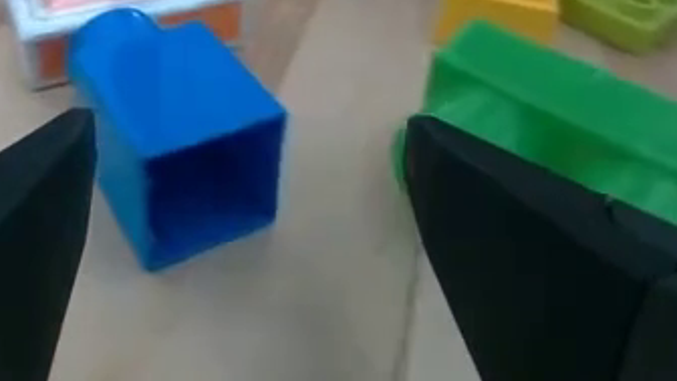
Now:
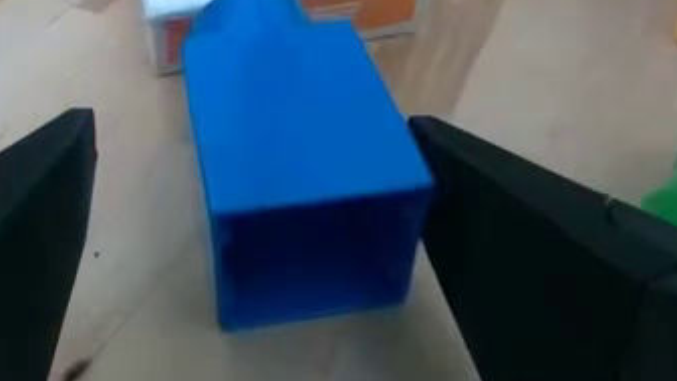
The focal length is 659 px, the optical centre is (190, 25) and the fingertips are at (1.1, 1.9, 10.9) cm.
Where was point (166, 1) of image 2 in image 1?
[39, 25]
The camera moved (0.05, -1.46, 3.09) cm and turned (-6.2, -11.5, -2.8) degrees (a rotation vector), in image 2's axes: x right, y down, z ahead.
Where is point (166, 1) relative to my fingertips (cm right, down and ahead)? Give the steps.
In image 1: (39, 25)
Lens distortion: small
Corrected for the turn = (39, 25) rotated by (6.2, 11.5, 2.8) degrees = (175, -50)
Shift in y = -50 - 1 = -51 px
Pixels from centre = -50 - 25 = -75 px
Depth = (focal length * move down - pixels from centre * move ahead) / shift = (659 * (-1.46) - (-75) * 3.09) / (-51) = (-962.14 - (-231.75)) / (-51) = -730.39 / (-51) = 14.3 cm
Right of the camera = (x - centre x) * depth / focal length = (166 - 190) * 14.3 / 659 = -0.5 cm
Down from the camera = (y - centre y) * depth / focal length = (1 - 25) * 14.3 / 659 = -0.5 cm
Offset = (right, down, depth) - fingertips = (-0.5, -0.5, 14.3) - (1.1, 1.9, 10.9) = (-1.6, -2.4, 3.4) cm
If I closed now, would that point be between the fingertips? no
